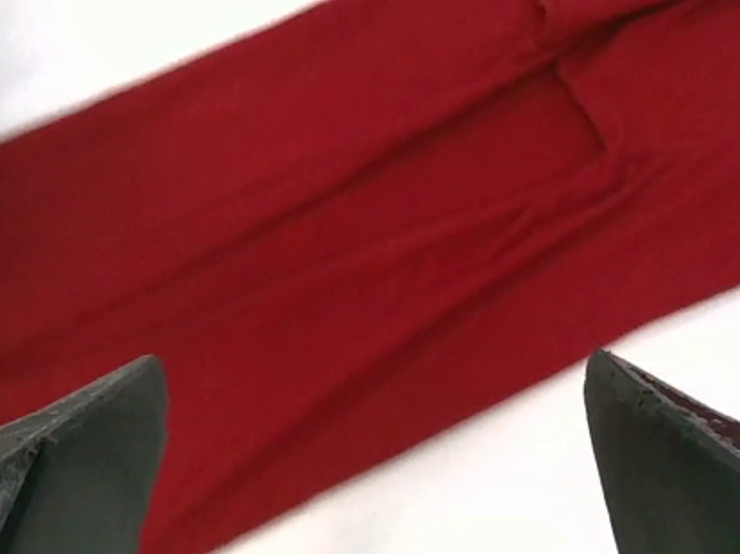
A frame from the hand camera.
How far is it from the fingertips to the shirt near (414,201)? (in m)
0.244
